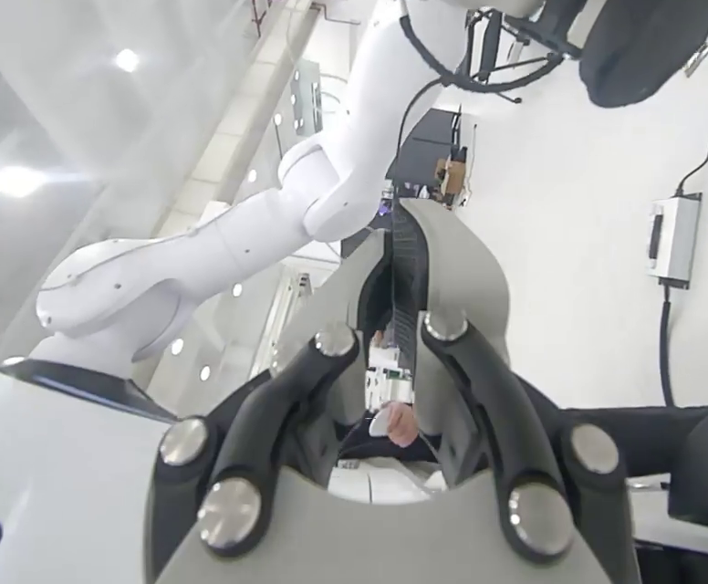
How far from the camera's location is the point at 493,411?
0.073 metres

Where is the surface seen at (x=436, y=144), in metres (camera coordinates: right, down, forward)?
(0.892, -1.586, 4.078)

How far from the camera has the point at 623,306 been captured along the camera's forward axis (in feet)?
4.554

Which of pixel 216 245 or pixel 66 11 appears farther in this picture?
pixel 66 11

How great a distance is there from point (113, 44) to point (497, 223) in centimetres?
456.1

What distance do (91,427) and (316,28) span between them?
286.15 inches

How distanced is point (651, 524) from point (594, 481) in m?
0.537

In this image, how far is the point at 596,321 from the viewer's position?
60.73 inches

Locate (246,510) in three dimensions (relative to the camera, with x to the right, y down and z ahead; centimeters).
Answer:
(-1.4, 3.0, 6.4)

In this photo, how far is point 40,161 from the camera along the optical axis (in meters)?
4.137

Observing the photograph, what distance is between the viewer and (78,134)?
4.360 metres

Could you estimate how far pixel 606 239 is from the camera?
152.5 cm

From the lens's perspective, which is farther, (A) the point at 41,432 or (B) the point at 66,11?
(B) the point at 66,11

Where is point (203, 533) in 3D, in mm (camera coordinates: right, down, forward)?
(-20, 31, 63)

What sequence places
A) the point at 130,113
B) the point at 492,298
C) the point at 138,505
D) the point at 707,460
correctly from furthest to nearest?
the point at 130,113 → the point at 707,460 → the point at 138,505 → the point at 492,298

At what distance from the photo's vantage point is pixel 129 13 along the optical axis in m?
4.365

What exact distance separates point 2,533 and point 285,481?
0.355 metres

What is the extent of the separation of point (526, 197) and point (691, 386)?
62.64 inches

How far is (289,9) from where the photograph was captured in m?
6.147

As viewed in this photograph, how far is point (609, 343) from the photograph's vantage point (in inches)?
57.25

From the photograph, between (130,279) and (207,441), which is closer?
(207,441)

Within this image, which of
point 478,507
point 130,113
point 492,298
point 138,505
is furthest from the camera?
point 130,113

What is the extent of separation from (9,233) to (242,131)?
121.21 inches
